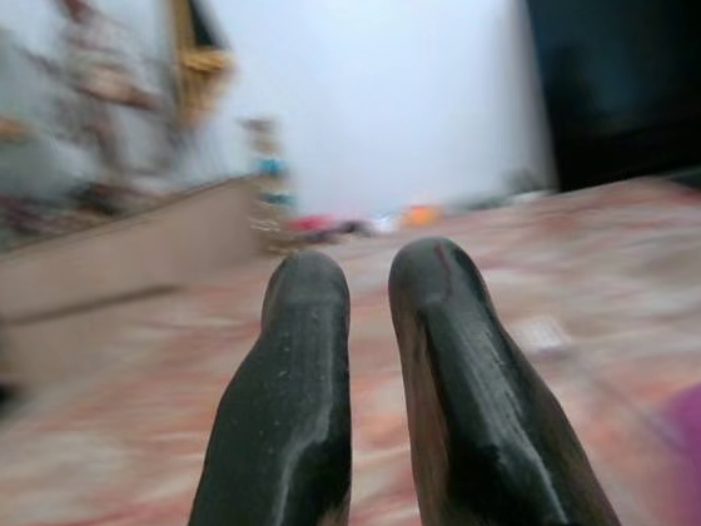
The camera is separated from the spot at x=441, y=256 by 94 millimetres.
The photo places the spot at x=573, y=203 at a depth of 921 millimetres.
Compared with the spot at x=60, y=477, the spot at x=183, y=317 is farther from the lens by 431 millimetres.
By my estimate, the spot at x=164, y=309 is 880 millimetres from the camera.
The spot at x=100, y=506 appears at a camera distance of 367 millimetres.
